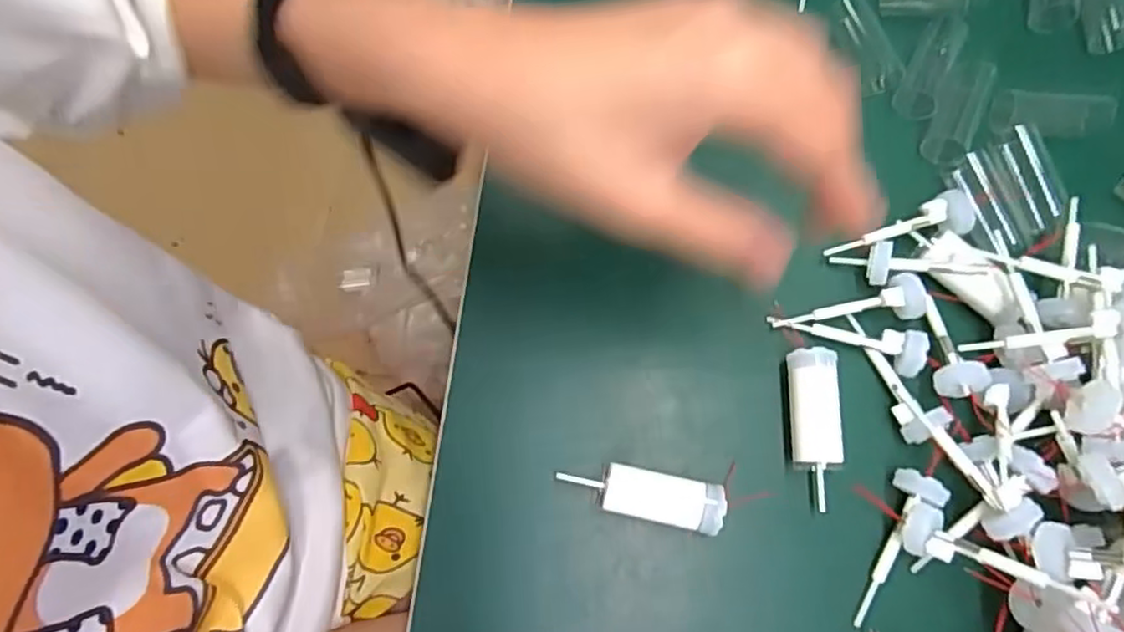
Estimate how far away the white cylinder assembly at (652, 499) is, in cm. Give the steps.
Edge pixels: (554, 476), (727, 512)
Physical size ≈ 7.5 cm
Size in pixels = √((727 − 554)² + (512 − 476)²) = 177 px
Focal length ≈ 650 px
Distance = focal length × physical size / size in pixels = 650 × 7.5 / 177 = 27.5 cm
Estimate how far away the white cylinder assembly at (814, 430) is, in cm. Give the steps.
Edge pixels: (811, 347), (821, 513)
Physical size ≈ 7.2 cm
Size in pixels = √((821 − 811)² + (513 − 347)²) = 166 px
Distance = focal length × physical size / size in pixels = 650 × 7.2 / 166 = 28.2 cm
